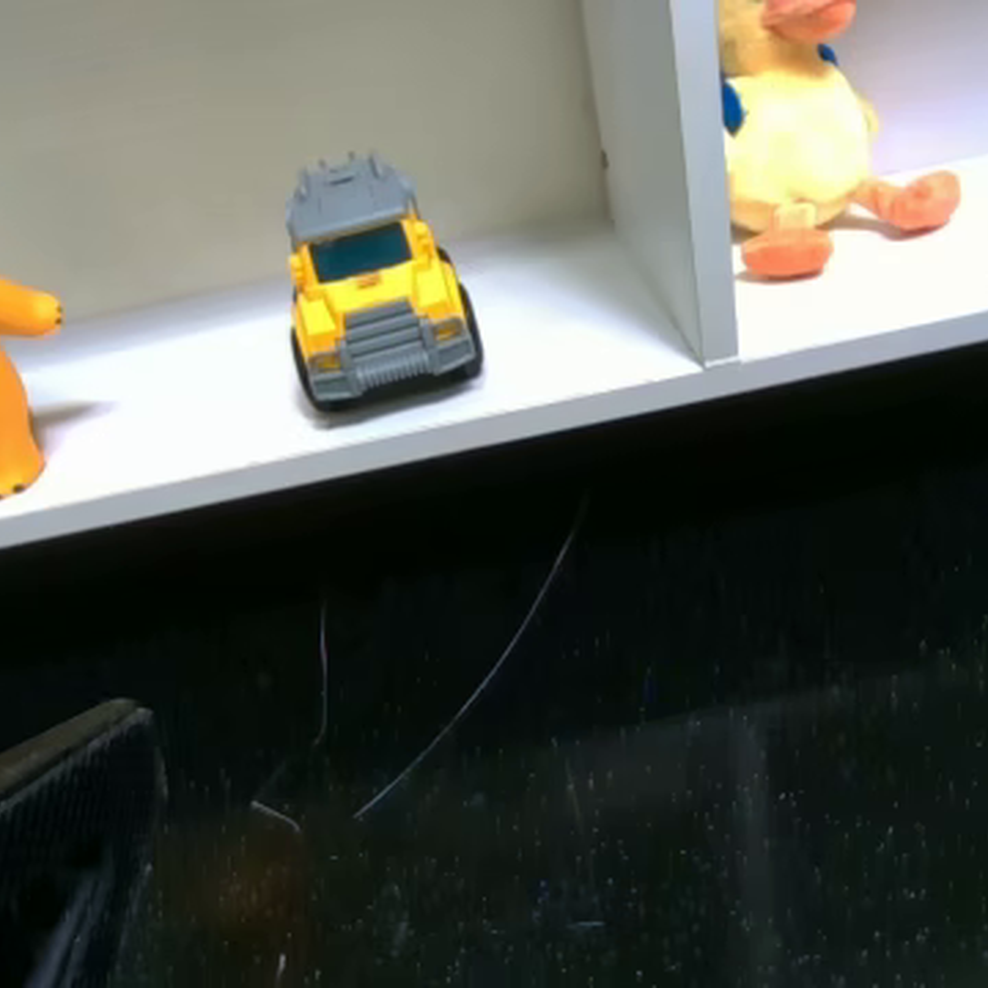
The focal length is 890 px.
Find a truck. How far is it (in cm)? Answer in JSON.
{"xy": [388, 333], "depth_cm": 28.6}
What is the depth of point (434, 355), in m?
0.293
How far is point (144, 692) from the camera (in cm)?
36.3
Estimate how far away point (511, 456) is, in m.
0.460
